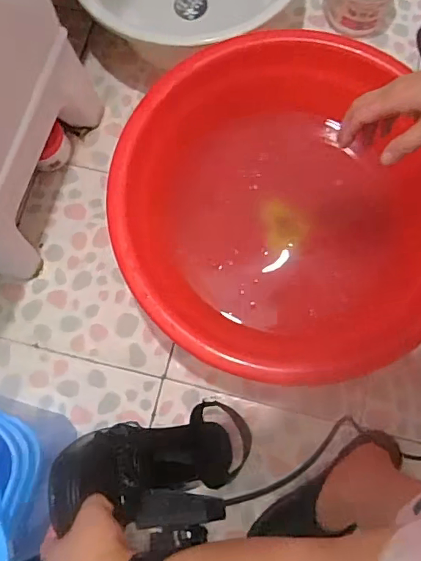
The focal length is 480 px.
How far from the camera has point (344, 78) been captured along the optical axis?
672 millimetres

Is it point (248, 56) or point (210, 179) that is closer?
point (248, 56)

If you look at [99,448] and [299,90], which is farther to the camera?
[299,90]

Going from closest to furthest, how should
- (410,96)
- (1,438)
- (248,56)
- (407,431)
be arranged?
1. (410,96)
2. (1,438)
3. (248,56)
4. (407,431)

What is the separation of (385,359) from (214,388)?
27.2cm

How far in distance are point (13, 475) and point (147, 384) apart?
24.8cm

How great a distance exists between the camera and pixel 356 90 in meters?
0.678

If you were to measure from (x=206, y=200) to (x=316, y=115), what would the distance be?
0.215 metres

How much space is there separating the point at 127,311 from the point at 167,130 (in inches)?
11.41

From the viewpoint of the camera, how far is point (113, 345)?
2.491 ft

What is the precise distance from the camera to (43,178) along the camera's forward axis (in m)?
0.797

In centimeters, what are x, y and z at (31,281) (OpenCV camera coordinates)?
(-28.1, 0.0, 77.1)

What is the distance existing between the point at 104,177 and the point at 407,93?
53.4cm

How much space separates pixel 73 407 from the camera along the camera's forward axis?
2.444ft

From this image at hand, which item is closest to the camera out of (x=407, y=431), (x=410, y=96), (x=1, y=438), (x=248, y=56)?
(x=410, y=96)

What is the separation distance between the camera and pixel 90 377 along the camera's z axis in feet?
2.483

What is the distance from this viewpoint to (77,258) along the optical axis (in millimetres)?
788

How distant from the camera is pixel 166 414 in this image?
72.9 centimetres

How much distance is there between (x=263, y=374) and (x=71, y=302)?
353 mm

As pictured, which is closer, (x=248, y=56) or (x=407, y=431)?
(x=248, y=56)

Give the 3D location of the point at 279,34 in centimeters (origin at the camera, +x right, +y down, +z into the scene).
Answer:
(9.8, -35.0, 64.6)

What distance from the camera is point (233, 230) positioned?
0.742 metres

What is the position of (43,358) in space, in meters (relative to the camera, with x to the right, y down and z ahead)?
(-0.256, 0.118, 0.762)
